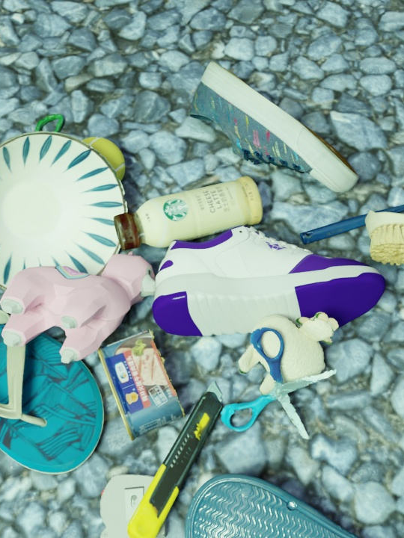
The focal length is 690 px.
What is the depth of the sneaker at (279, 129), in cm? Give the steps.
Edges: (198, 85), (346, 191)
True size parallel to the image plane ≈ 22.2 cm
Size in the image = √((346 - 198)² + (191 - 85)²) = 182 px
Distance from the camera = focal length × true size / size in the image = 690 × 22.2 / 182 = 84.2 cm
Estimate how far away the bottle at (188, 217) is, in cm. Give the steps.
Edges: (117, 233), (260, 197)
True size parallel to the image plane ≈ 16.5 cm
Size in the image = √((260 - 117)² + (233 - 197)²) = 147 px
Distance from the camera = focal length × true size / size in the image = 690 × 16.5 / 147 = 77.4 cm
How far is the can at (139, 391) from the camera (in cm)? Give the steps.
Edges: (123, 339), (158, 427)
True size parallel to the image plane ≈ 9.6 cm
Size in the image = √((158 - 123)² + (427 - 339)²) = 95 px
Distance from the camera = focal length × true size / size in the image = 690 × 9.6 / 95 = 69.7 cm
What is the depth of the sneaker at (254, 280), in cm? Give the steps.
Edges: (154, 295), (383, 276)
True size parallel to the image plane ≈ 24.8 cm
Size in the image = √((383 - 154)² + (295 - 276)²) = 230 px
Distance from the camera = focal length × true size / size in the image = 690 × 24.8 / 230 = 74.4 cm
